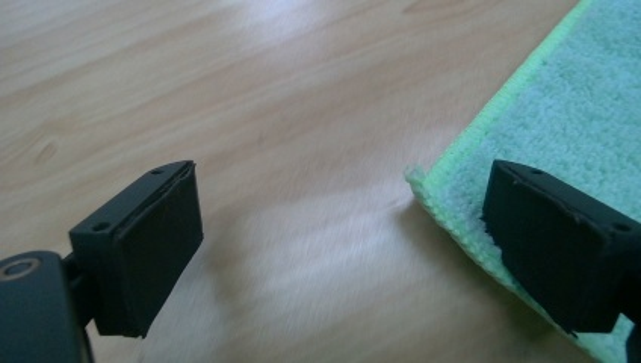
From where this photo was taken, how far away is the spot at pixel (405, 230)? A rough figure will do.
4 inches
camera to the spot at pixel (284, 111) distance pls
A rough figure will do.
5 inches
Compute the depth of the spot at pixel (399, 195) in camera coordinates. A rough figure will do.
4 inches
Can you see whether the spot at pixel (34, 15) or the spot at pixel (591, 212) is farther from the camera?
the spot at pixel (34, 15)
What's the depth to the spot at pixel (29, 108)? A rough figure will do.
5 inches
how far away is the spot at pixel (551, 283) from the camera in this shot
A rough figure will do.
3 inches
